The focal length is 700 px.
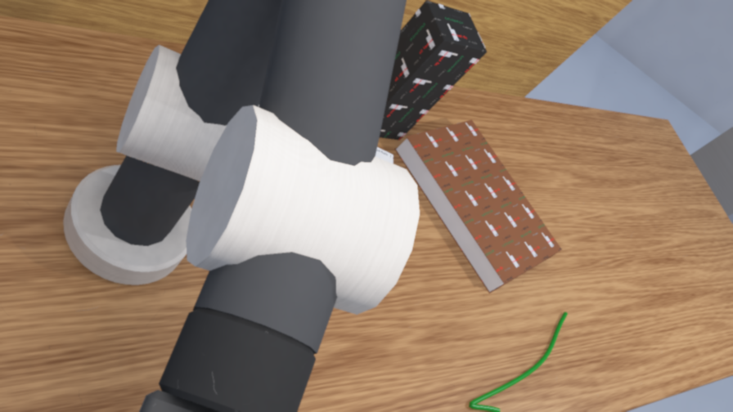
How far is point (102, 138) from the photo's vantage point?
734 millimetres

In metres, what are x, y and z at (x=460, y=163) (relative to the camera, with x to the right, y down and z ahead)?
(0.137, -0.062, 1.018)

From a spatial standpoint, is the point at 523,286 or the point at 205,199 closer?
the point at 205,199

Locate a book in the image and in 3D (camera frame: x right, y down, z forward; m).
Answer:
(478, 202), at (0.157, -0.005, 0.991)

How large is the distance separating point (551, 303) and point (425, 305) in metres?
0.242

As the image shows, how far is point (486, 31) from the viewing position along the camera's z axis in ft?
5.321

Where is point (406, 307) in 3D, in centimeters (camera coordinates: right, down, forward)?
(4.9, 12.3, 84.8)

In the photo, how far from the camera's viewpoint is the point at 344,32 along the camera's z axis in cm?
36.6

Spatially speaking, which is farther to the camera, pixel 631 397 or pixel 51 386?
pixel 631 397

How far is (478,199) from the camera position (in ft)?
3.264

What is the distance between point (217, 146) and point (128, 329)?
0.308 m

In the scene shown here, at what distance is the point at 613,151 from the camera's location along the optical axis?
1385mm

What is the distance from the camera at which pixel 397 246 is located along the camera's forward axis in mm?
369

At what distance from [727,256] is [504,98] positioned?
1.935 ft

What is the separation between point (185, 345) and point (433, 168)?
0.670m

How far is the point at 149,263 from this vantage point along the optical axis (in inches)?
25.48

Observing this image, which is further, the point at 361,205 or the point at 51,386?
the point at 51,386

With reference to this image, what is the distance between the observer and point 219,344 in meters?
0.332

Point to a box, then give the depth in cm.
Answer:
[429, 64], 87.5 cm
